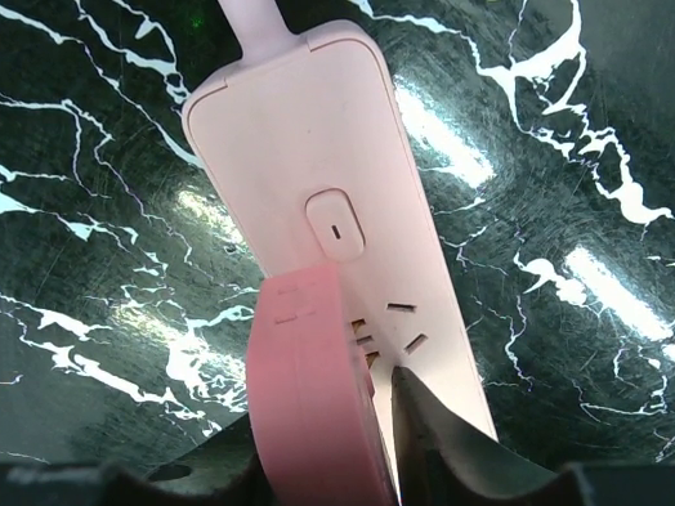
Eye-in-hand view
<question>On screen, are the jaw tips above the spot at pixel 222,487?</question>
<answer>yes</answer>
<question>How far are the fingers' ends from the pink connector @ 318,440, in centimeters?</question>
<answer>6.8</answer>
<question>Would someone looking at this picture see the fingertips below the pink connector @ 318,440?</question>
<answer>no</answer>
